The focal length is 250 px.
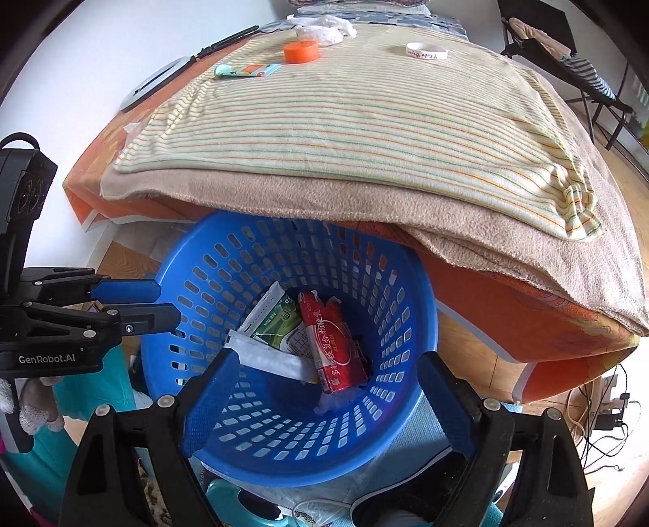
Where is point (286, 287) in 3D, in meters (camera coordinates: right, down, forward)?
(-0.061, 0.008, 0.374)

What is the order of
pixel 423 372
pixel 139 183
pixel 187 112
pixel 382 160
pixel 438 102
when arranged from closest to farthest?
pixel 423 372, pixel 382 160, pixel 438 102, pixel 139 183, pixel 187 112

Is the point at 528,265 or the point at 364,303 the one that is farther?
the point at 364,303

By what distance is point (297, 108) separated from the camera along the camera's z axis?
0.179 meters

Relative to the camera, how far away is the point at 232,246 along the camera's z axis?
264 mm

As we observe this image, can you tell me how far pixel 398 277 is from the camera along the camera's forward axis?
207mm

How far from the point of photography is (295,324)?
0.365m

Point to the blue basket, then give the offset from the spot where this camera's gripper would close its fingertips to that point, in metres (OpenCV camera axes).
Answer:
(409,356), offset (0.061, 0.020, 0.046)

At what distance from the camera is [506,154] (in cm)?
13.8

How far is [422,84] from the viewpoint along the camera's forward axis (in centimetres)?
17.9

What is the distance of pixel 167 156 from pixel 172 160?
1.1cm

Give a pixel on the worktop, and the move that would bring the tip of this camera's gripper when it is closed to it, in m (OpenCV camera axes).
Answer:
[364,122], offset (0.028, -0.158, 0.031)

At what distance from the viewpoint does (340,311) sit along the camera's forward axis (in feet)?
1.244

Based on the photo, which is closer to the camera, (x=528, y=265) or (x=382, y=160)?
(x=528, y=265)

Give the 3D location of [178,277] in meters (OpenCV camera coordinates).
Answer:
(-0.152, -0.004, 0.224)

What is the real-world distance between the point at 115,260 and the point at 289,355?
704 millimetres

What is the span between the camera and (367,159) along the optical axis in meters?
0.143

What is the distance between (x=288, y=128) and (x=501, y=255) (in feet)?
0.573

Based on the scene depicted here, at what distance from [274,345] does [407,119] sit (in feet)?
1.064
